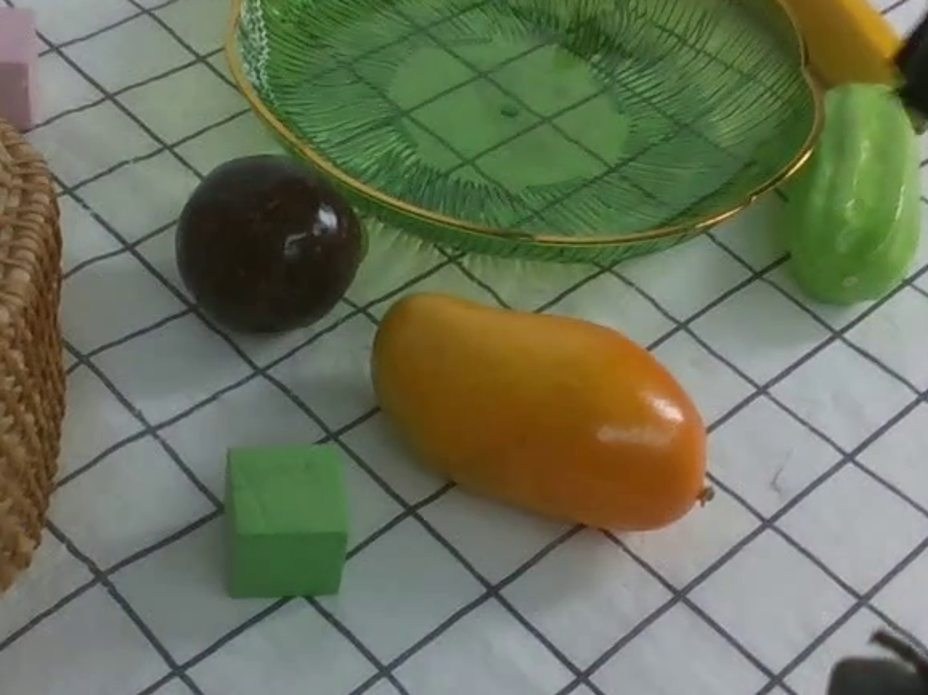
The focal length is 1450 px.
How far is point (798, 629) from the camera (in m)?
0.476
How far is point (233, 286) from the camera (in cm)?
49.5
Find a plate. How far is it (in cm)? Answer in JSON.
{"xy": [529, 71], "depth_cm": 67.8}
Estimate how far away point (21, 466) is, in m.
0.407
